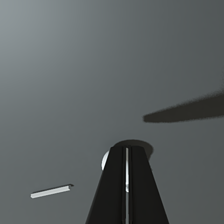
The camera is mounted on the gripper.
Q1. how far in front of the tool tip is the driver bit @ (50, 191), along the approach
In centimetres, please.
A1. 4 cm

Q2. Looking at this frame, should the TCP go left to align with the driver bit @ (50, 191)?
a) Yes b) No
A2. a)

